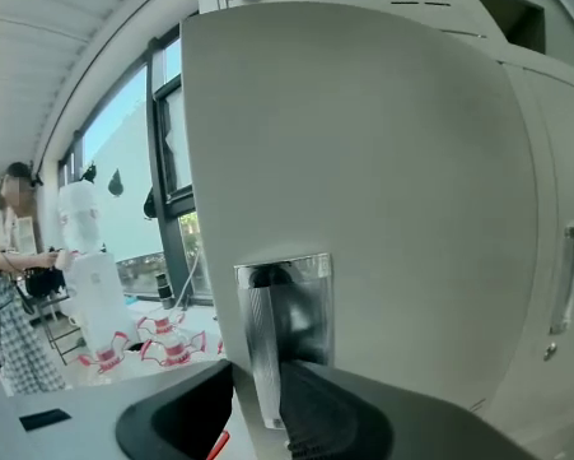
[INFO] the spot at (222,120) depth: 3.7 inches.
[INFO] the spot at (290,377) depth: 3.1 inches.
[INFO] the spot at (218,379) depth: 2.8 inches.
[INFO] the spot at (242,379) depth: 3.3 inches.
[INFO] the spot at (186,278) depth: 46.0 inches.
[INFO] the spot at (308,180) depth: 3.6 inches.
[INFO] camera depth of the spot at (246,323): 3.5 inches.
